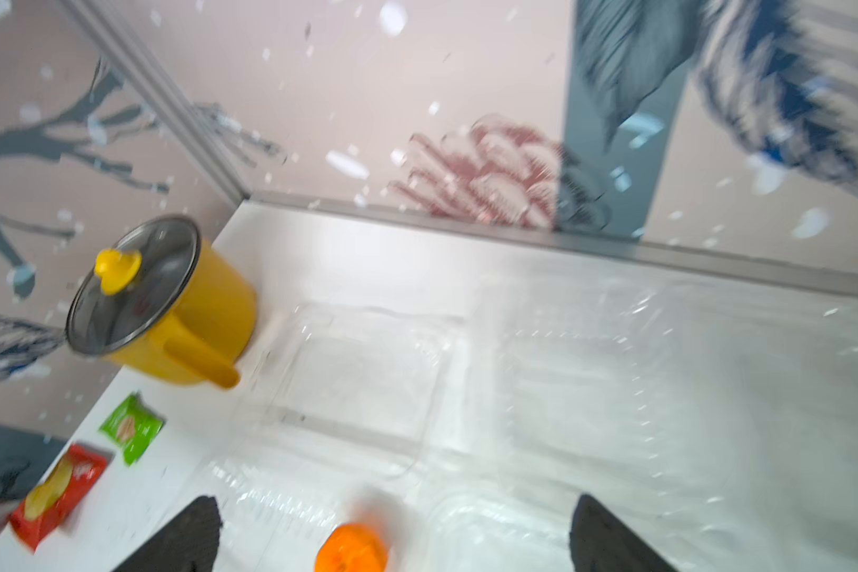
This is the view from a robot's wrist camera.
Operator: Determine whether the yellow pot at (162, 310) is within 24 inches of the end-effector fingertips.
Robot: yes
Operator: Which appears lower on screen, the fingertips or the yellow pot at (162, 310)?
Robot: the fingertips
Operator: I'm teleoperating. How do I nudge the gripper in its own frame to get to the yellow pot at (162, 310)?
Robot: 9.0 inches left; 2.6 inches down; 9.7 inches forward
